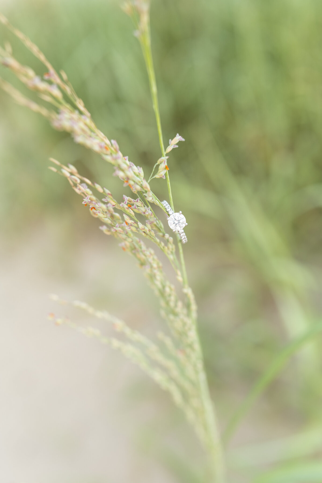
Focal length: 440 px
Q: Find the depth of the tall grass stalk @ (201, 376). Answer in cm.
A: 20.4 cm
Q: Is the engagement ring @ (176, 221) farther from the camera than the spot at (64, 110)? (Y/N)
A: Y
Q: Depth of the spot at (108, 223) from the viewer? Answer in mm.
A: 150 mm
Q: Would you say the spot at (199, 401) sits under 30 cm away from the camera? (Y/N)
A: Y
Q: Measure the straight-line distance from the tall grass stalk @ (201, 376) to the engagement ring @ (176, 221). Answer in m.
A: 0.087 m
